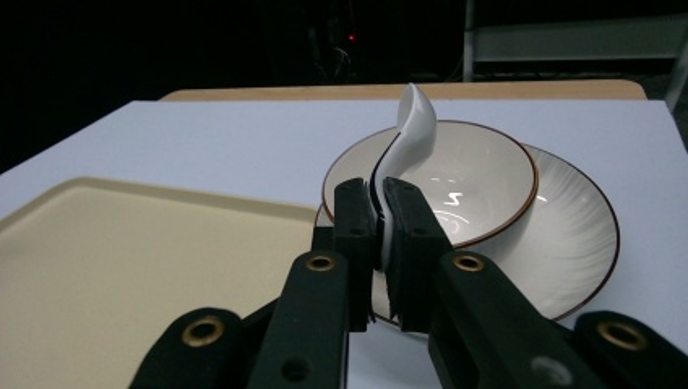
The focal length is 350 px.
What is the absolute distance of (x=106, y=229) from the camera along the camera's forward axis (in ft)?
1.12

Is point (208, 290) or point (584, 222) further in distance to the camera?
point (208, 290)

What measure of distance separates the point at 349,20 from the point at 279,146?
1.74m

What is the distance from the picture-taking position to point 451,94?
465mm

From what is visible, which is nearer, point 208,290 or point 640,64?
point 208,290

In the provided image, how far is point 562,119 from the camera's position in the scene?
340 mm

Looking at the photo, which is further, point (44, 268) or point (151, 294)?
point (44, 268)

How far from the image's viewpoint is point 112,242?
1.059 ft

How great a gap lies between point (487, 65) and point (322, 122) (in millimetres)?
1434

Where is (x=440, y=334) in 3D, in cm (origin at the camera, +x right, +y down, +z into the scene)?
(2.0, 2.9, 7.3)

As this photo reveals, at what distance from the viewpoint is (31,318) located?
0.879 feet

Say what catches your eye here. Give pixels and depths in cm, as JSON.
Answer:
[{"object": "bowl", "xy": [473, 190], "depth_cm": 22.9}, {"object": "spoon", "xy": [409, 133], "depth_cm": 13.4}]

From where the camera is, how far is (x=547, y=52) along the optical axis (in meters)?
1.43

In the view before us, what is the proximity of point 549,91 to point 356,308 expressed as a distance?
0.45 metres

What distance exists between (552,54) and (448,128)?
1.53 metres

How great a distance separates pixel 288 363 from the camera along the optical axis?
5.0cm

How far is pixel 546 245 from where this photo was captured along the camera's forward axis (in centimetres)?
21.8

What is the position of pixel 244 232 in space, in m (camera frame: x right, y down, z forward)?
(-0.083, 0.031, 0.296)
